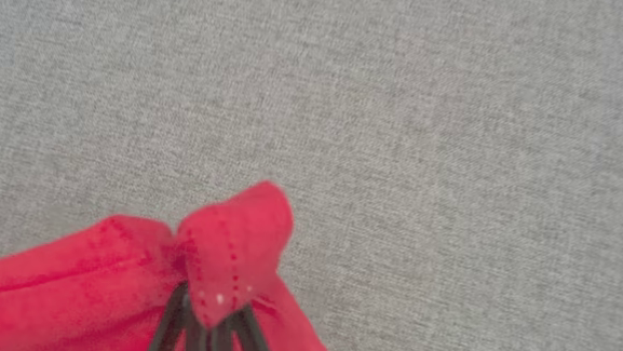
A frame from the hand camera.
The camera sees point (337, 73) at a depth of 20.5 cm.
The distance from point (346, 157) to point (265, 75) is 4.2 cm.
The picture puts point (346, 157) at a depth of 19.5 cm.
When point (517, 64) and point (299, 348) are compared by camera distance, the farther is point (517, 64).
